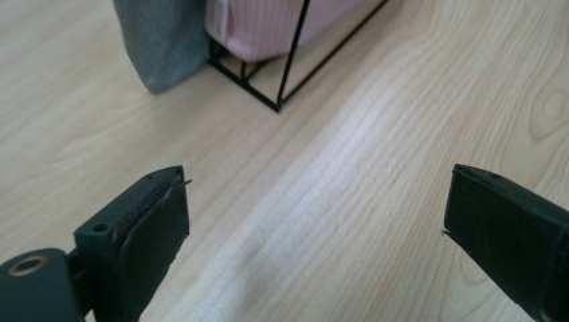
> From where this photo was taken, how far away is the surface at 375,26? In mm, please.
approx. 218 millimeters
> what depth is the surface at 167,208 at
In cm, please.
approx. 7.9 centimeters
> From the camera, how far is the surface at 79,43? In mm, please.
approx. 226 millimeters
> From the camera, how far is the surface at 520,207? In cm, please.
approx. 6.8 centimeters
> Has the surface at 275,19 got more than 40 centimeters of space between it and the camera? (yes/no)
no
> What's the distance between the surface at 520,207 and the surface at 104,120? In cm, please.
approx. 22.2 centimeters
